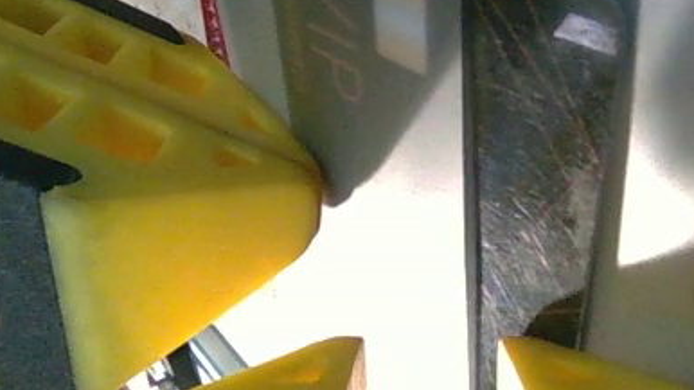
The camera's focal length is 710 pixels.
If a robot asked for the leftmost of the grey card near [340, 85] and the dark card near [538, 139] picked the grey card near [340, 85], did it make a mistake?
No.
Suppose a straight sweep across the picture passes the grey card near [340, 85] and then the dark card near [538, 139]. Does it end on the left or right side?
Right.
